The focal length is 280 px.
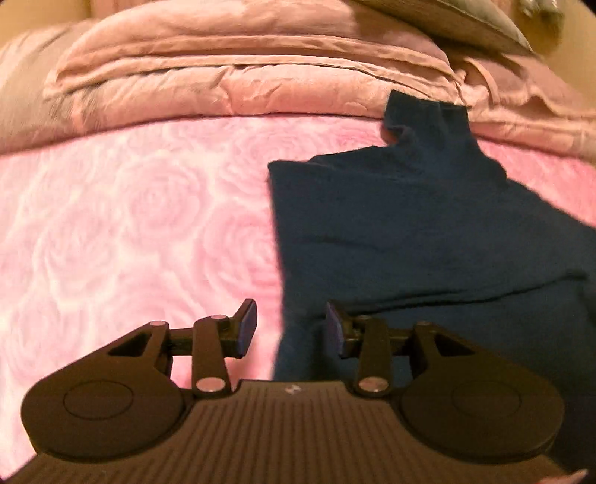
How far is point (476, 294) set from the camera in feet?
0.63

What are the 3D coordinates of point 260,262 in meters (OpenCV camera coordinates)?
(-0.026, 0.021, 0.228)

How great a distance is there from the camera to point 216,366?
0.07 metres

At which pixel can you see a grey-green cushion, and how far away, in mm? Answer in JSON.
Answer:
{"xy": [447, 22], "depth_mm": 315}

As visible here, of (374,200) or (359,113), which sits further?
(359,113)

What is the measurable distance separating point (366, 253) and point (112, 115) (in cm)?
41.8

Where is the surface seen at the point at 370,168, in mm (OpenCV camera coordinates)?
(88, -78, 297)

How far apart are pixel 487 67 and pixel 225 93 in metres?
0.47

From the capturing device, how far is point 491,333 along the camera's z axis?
170 mm

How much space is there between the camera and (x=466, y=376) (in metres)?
0.06

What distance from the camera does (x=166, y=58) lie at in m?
0.32

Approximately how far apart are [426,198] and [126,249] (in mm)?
304

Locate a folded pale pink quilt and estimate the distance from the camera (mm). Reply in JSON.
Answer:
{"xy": [223, 75], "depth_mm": 340}

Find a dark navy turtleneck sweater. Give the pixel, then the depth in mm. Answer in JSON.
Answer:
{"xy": [409, 231], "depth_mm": 242}

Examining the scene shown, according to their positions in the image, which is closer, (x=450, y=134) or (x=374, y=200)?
(x=374, y=200)

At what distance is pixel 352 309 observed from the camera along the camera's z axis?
18.4 cm

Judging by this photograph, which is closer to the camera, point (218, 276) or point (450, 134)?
point (218, 276)

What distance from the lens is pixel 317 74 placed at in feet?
1.13

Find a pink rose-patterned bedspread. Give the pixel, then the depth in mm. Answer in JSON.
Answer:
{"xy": [130, 223], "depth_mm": 244}

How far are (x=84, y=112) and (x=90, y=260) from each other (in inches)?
11.50

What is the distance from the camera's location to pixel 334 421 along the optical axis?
0.159 ft
